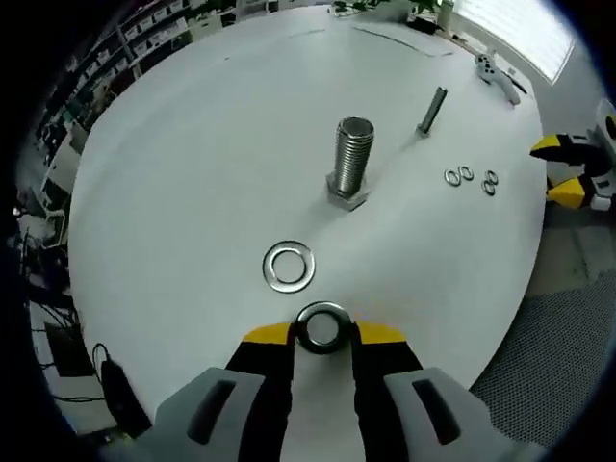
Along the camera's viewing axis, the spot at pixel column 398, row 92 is 201mm out.
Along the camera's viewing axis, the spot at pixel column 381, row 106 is 190mm out.
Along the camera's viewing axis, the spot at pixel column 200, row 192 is 159mm out.
